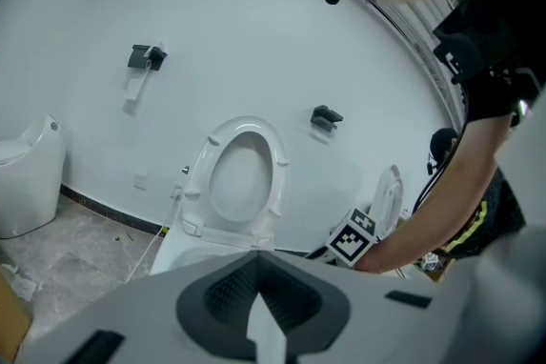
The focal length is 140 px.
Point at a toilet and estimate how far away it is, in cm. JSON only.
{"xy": [234, 195], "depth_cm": 53.4}
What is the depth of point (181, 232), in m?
0.429
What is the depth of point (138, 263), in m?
0.561
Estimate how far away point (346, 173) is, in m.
1.010
